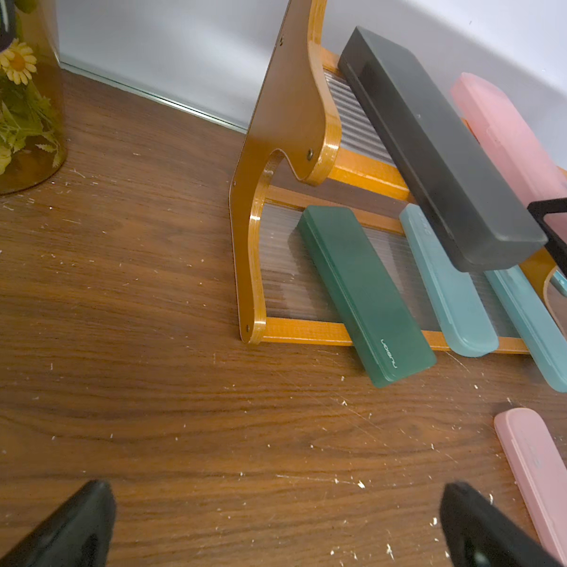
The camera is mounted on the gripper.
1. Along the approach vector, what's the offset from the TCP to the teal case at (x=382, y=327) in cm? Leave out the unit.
20.2
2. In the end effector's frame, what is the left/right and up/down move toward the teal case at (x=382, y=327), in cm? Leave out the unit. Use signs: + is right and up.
[9.2, -6.7]
